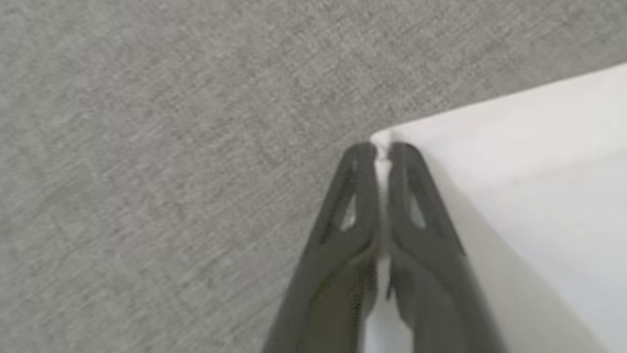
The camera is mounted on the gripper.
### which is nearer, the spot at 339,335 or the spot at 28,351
The spot at 339,335.

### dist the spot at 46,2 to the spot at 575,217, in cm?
12.1 cm.

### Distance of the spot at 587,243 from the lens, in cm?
9.2 cm.

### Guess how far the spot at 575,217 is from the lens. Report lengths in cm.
9.3 cm.

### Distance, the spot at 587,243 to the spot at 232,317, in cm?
6.6 cm.

